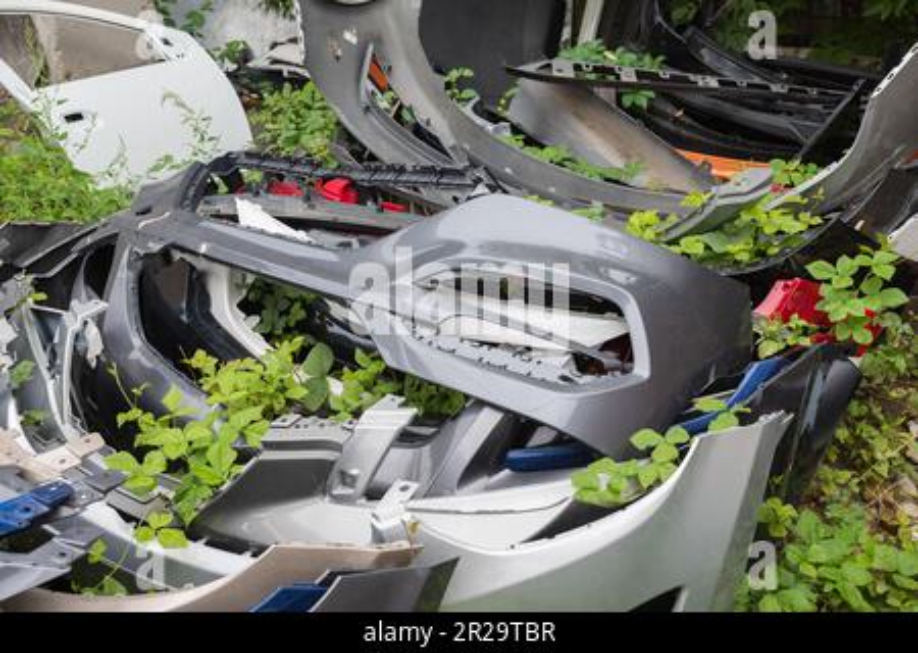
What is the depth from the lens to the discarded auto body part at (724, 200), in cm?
286.9
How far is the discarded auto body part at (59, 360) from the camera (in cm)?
248.6
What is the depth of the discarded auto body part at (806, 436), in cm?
217.2
